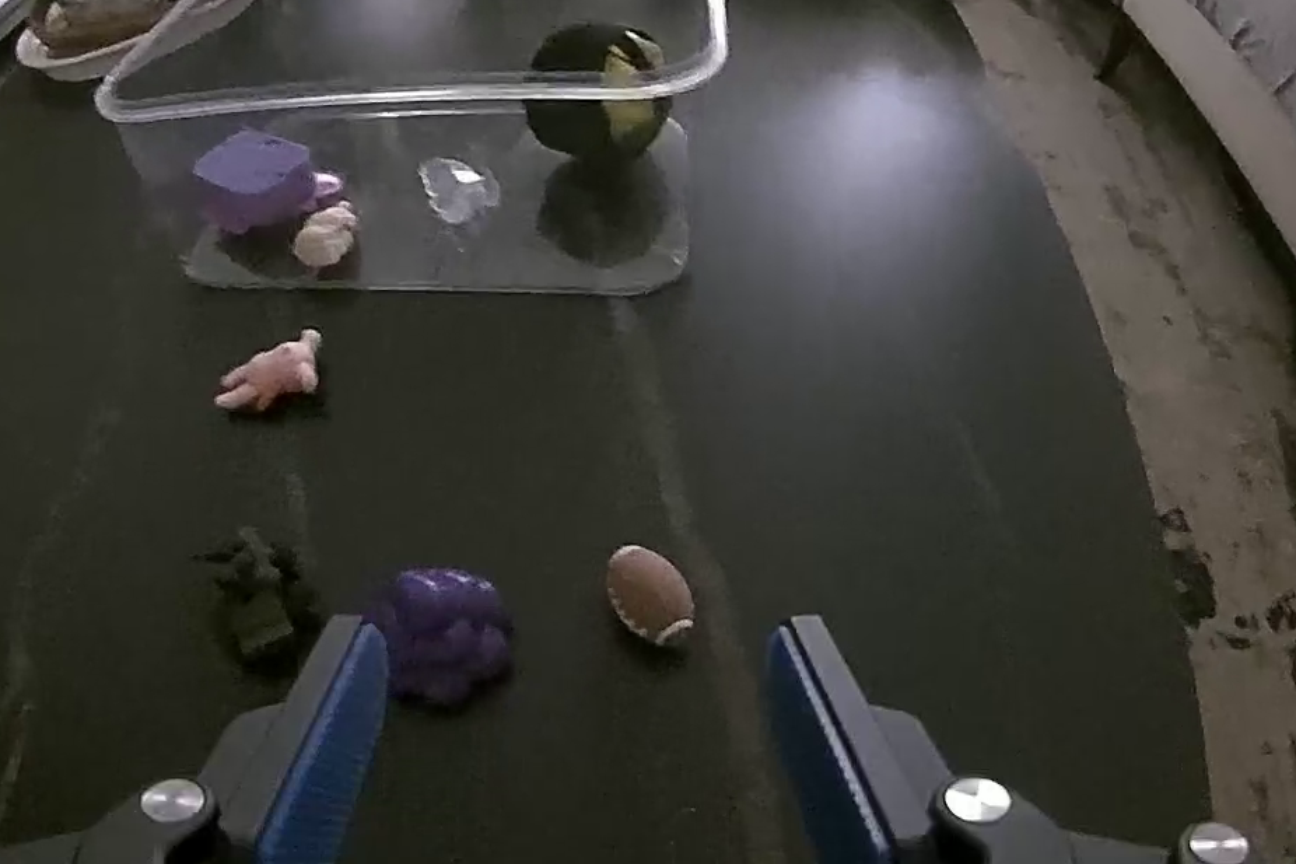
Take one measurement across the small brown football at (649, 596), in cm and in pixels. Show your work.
Real size ≈ 3.0 cm
Edges: (610, 557), (688, 635)
Apparent size = √((688 − 610)² + (635 − 557)²) = 110 px
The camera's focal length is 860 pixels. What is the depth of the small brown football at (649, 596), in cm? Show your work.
Distance from the camera = focal length × real size ÷ apparent size = 860 × 3.0 ÷ 110 = 23.5 cm
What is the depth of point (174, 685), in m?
0.231
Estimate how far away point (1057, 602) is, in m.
0.232
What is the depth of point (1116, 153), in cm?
104.0
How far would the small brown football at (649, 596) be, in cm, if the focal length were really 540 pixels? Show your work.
Distance from the camera = focal length × real size ÷ apparent size = 540 × 3.0 ÷ 110 = 14.7 cm
